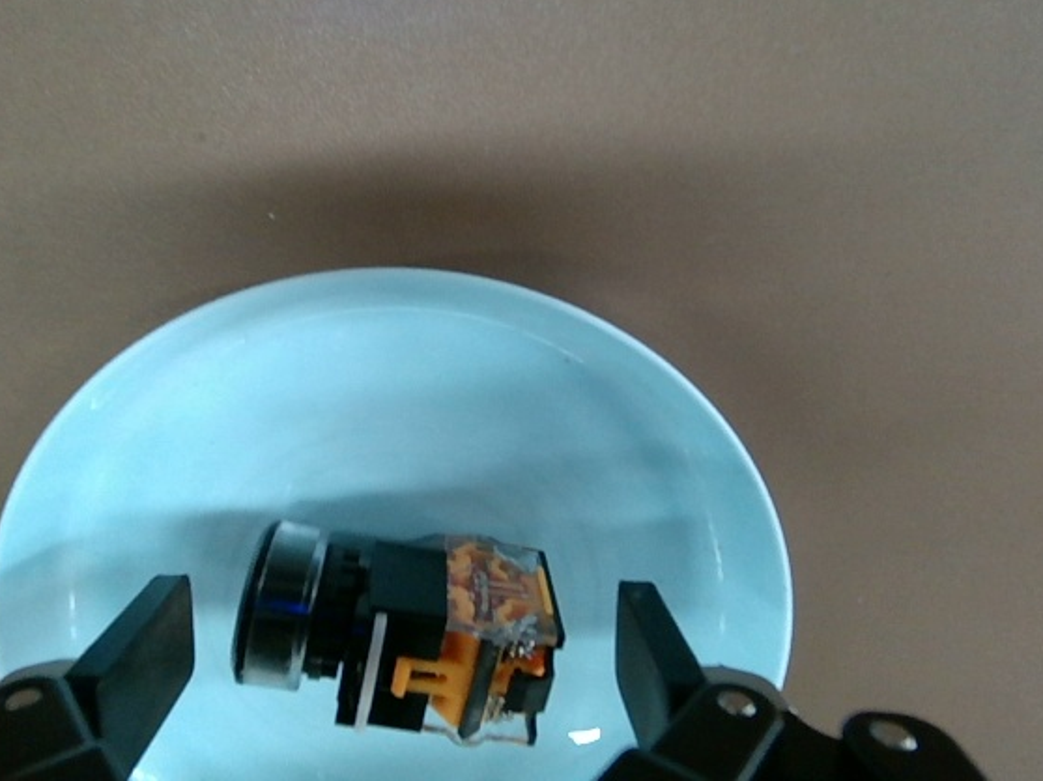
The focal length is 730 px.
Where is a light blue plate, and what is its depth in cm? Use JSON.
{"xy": [382, 402], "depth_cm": 16.6}
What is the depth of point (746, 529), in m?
0.167
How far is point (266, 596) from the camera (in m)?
0.151
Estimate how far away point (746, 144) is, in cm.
15.8
